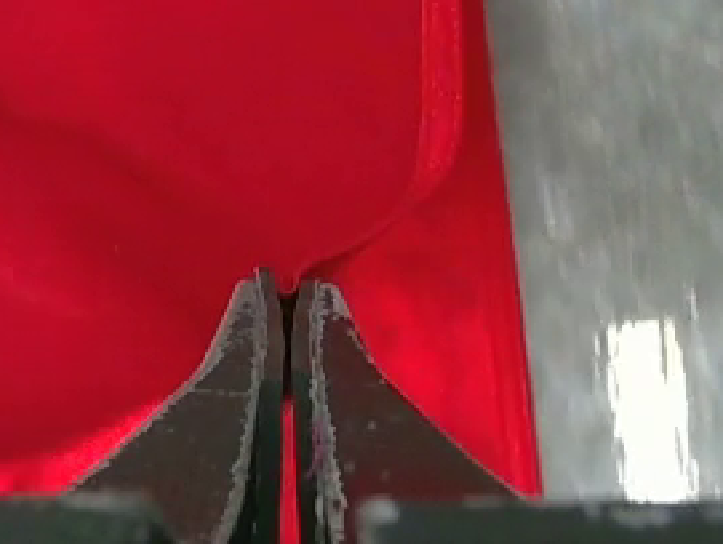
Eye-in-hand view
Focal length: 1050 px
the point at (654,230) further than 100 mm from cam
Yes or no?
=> Yes
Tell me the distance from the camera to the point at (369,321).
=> 241 mm
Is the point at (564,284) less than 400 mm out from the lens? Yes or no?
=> Yes
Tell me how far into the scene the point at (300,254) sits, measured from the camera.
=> 243 mm
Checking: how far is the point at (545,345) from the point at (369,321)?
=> 42 mm
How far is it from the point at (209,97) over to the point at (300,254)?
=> 44 mm
